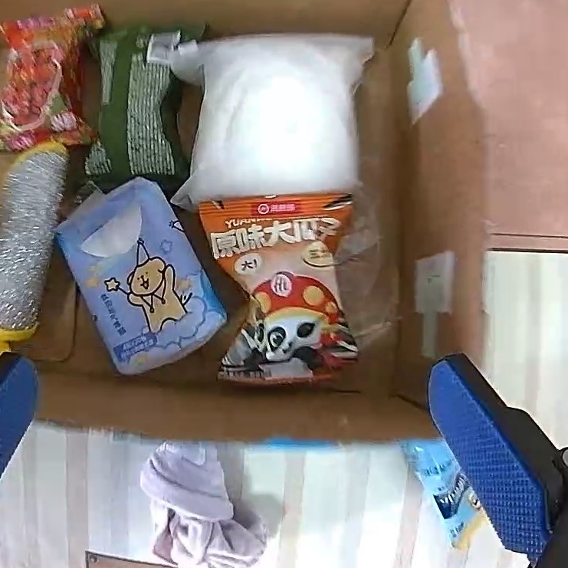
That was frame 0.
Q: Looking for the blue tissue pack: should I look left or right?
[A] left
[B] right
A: A
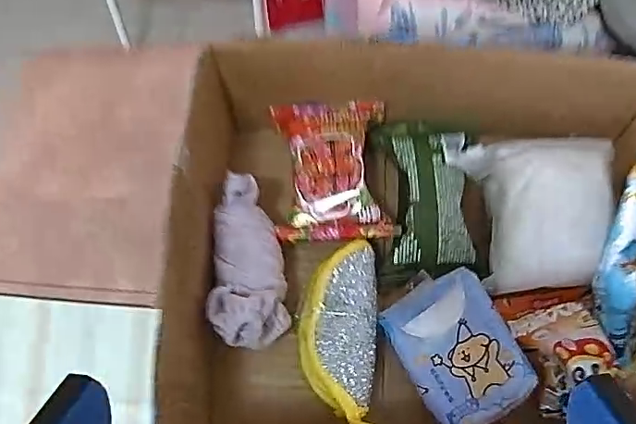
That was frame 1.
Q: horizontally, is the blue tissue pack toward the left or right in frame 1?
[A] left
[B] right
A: B
